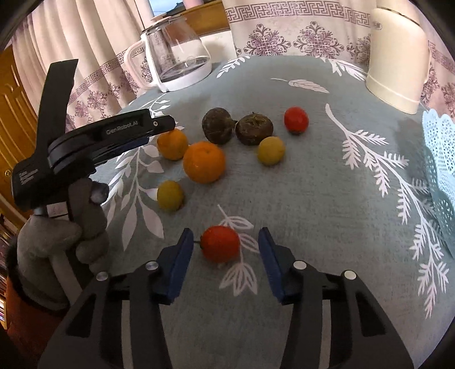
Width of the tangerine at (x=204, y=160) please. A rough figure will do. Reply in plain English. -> The tangerine at (x=204, y=160) has a width of 4 centimetres.
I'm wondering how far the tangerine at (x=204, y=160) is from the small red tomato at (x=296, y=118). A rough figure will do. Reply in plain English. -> The real-world distance between the small red tomato at (x=296, y=118) and the tangerine at (x=204, y=160) is approximately 10 centimetres.
